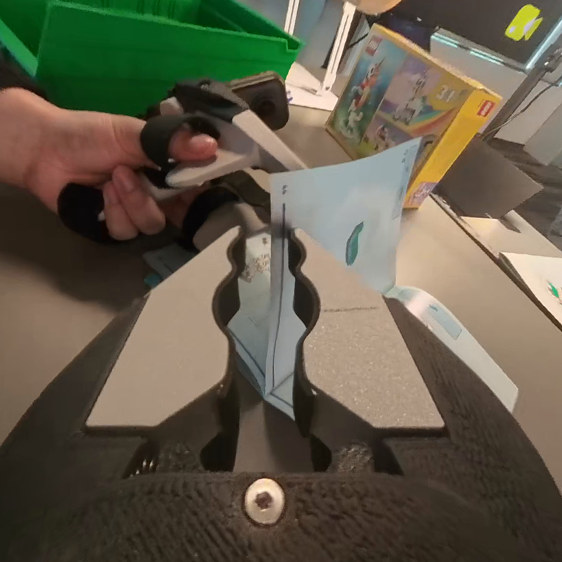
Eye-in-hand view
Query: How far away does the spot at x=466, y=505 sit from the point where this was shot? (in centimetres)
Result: Around 5.6 cm
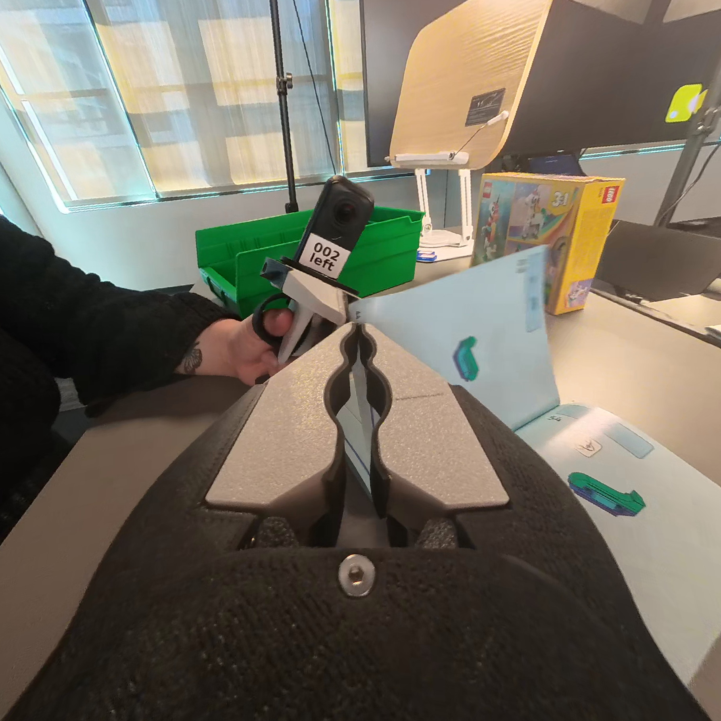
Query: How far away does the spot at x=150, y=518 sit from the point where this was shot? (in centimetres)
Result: Around 6.2 cm
